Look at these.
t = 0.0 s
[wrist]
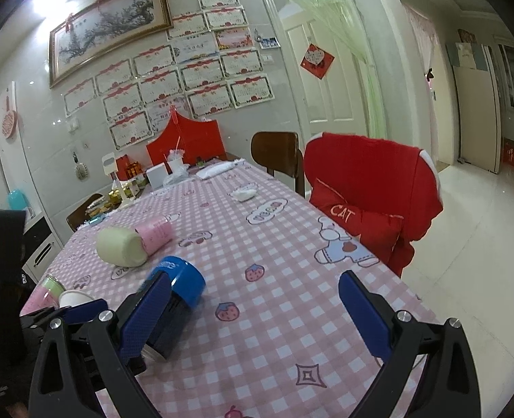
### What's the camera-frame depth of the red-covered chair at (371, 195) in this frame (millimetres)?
457 mm

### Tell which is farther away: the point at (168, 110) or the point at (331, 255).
the point at (168, 110)

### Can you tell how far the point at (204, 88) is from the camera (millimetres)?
1137 mm

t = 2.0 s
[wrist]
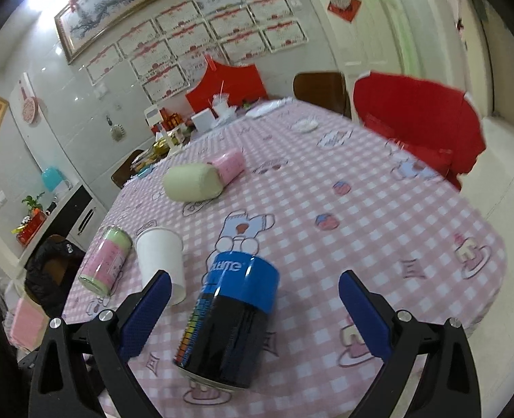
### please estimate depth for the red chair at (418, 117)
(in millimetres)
375 mm

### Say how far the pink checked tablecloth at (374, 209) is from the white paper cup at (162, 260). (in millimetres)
263 mm

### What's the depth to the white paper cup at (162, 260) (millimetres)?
227 mm

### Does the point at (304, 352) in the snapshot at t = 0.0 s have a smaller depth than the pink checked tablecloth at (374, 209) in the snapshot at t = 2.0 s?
yes

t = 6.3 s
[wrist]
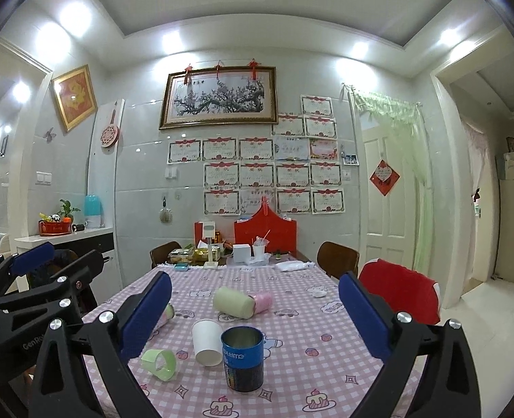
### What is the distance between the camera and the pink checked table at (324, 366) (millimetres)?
310 mm

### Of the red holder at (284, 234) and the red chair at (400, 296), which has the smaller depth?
the red chair

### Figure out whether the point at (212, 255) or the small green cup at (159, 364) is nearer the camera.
the small green cup at (159, 364)

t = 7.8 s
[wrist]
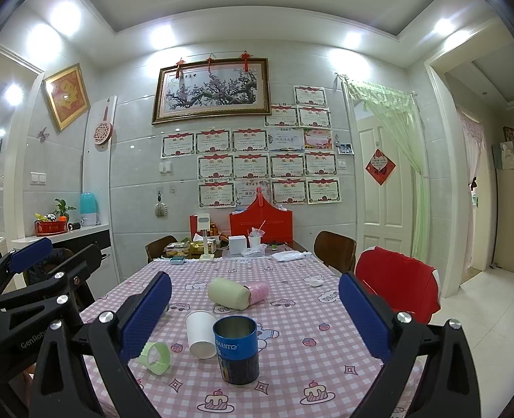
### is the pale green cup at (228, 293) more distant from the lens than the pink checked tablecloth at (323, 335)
yes

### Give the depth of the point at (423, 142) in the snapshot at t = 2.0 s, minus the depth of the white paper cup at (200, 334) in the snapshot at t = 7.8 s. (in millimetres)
61 mm

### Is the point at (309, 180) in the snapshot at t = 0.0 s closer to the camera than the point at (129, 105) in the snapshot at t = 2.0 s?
yes

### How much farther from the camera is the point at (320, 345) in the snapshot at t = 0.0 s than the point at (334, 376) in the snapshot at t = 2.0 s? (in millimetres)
36 mm

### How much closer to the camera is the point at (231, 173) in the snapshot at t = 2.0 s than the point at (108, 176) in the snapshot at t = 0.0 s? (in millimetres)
736 mm

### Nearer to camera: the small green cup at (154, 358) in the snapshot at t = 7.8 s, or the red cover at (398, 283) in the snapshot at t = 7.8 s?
the small green cup

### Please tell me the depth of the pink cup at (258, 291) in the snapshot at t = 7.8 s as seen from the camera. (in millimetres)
551 mm

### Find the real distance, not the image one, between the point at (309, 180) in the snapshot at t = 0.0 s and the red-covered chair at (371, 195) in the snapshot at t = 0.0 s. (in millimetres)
248 mm

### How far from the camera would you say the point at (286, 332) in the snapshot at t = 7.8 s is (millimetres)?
405 mm

